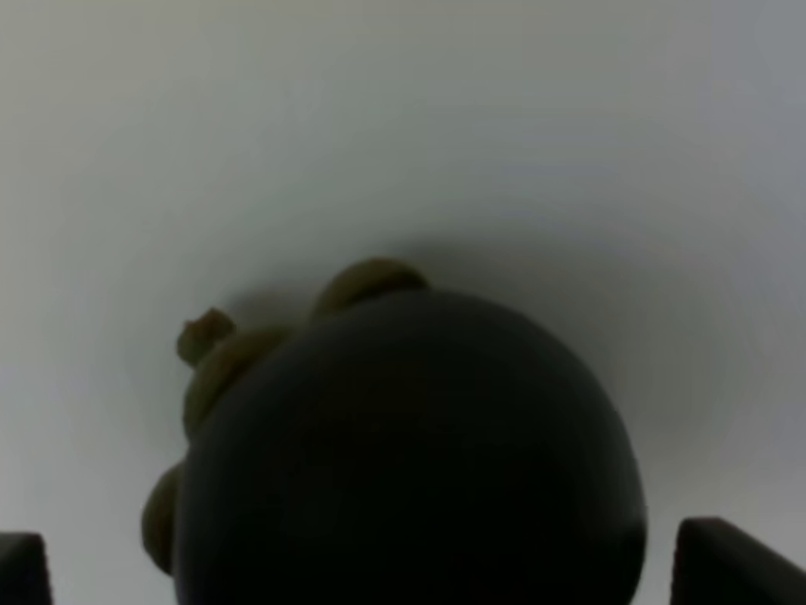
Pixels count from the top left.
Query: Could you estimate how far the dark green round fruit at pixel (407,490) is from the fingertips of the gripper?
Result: approximately 1.8 centimetres
